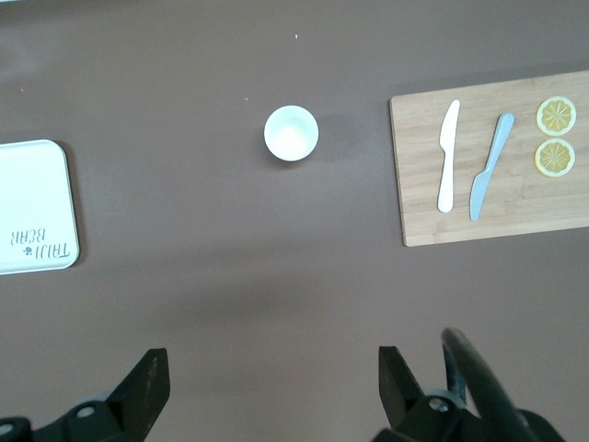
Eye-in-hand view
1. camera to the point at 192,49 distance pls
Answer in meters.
0.576 meters
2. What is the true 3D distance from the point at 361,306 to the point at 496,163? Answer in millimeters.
313 millimeters
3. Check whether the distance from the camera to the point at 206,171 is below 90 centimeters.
yes
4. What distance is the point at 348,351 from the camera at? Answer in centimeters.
60.3 centimeters
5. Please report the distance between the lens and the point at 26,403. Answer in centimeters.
64.3 centimeters
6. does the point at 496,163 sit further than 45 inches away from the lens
no
